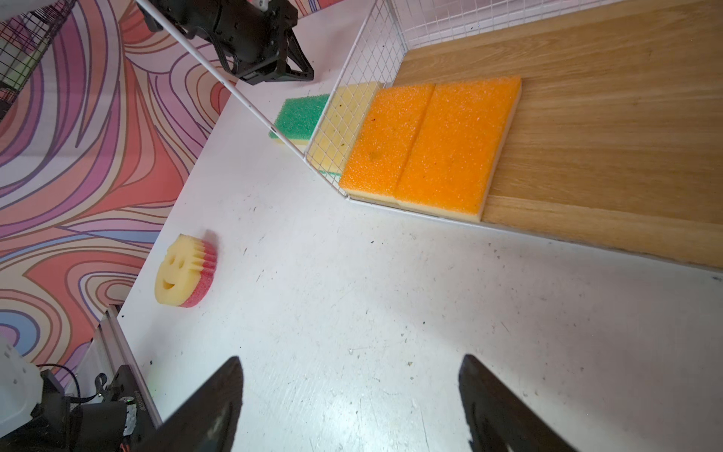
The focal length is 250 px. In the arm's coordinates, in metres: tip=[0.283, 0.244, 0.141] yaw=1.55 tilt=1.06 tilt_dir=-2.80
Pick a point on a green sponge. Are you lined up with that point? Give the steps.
Green sponge: at (299, 113)
Where the gripper would land if lowered straight down: (434, 368)
Error right in the image ≈ -0.140 m
Error up in the image ≈ 0.317 m
Image right, in the arm's axes = (cos(yaw), sin(yaw)) = (cos(1.55), sin(1.55)) = (0.021, 1.000)
Image up, in the arm's axes = (-sin(yaw), cos(yaw)) = (-1.000, 0.021)
Move = error right × image right + error up × image up = -0.140 × (0.021, 1.000) + 0.317 × (-1.000, 0.021) = (-0.320, -0.133) m
Goal = tip + move = (0.283, 0.244) + (-0.320, -0.133) = (-0.037, 0.111) m
Length of the move = √((-0.320)² + (-0.133)²) = 0.347 m
Lined up (within 0.02 m)? 0.347 ≥ 0.02, so no
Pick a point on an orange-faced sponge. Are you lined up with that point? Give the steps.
Orange-faced sponge: at (445, 179)
Where the gripper would land if lowered straight down: (434, 368)
Error right in the image ≈ 0.039 m
Error up in the image ≈ 0.128 m
Image right, in the arm's axes = (cos(yaw), sin(yaw)) = (cos(1.55), sin(1.55)) = (0.021, 1.000)
Image up, in the arm's axes = (-sin(yaw), cos(yaw)) = (-1.000, 0.021)
Move = error right × image right + error up × image up = 0.039 × (0.021, 1.000) + 0.128 × (-1.000, 0.021) = (-0.127, 0.042) m
Goal = tip + move = (0.283, 0.244) + (-0.127, 0.042) = (0.156, 0.286) m
Length of the move = √((-0.127)² + 0.042²) = 0.134 m
Lined up (within 0.02 m)? 0.134 ≥ 0.02, so no
